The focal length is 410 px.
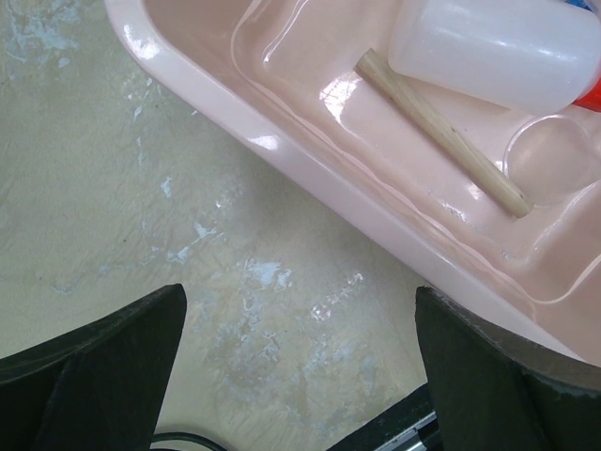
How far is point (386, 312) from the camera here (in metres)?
0.30

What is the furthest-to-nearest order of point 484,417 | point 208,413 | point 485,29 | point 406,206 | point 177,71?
point 208,413, point 406,206, point 485,29, point 177,71, point 484,417

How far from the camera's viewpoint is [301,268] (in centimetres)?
29.2

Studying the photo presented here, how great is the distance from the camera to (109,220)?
0.934ft

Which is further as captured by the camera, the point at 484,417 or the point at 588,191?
the point at 588,191

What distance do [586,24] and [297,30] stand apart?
0.16 m

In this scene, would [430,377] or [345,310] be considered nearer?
[430,377]

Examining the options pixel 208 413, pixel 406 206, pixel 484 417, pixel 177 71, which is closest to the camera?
pixel 484 417

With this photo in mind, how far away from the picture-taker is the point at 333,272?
0.29 meters

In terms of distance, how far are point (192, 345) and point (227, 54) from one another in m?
0.20

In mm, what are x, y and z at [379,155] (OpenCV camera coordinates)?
(53, -46, 268)

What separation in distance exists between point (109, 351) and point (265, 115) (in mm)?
80

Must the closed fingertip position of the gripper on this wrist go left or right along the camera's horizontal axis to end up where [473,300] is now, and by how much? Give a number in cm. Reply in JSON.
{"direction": "right", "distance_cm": 6.2}

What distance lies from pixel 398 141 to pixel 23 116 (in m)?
0.24

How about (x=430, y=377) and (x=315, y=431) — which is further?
(x=315, y=431)

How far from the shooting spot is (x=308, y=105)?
0.856ft

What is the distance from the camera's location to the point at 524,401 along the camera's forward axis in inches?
2.71

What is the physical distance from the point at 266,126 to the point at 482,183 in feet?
0.65

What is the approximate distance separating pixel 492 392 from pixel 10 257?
0.32 metres

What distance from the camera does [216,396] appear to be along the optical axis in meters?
0.32

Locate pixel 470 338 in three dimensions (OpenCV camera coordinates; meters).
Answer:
(0.040, 0.026, 0.092)

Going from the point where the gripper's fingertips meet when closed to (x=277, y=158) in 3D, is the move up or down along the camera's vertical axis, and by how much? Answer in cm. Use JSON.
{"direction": "up", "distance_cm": 4.6}

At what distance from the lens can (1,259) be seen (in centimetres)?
29.2

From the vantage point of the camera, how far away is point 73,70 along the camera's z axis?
0.860 ft

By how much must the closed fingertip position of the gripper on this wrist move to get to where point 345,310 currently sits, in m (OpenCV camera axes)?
(0.034, 0.038, 0.151)

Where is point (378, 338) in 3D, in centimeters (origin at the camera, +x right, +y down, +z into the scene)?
(6.0, 8.6, 30.5)

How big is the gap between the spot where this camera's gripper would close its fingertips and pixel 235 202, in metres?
0.15
